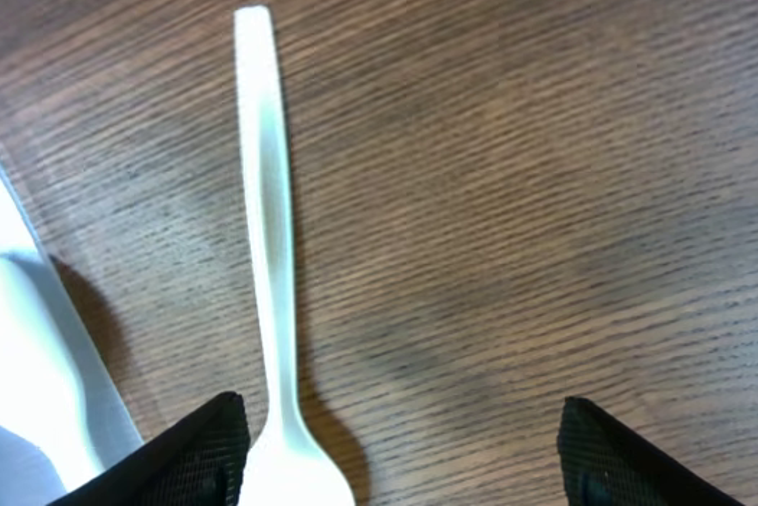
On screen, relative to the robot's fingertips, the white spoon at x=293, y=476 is lower.
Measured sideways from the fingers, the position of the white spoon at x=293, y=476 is 3 cm left.
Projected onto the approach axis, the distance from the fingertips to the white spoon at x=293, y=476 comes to 2 cm.
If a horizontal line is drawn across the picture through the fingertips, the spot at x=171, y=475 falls below it.
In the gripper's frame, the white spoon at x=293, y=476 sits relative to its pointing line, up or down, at 4 cm down.
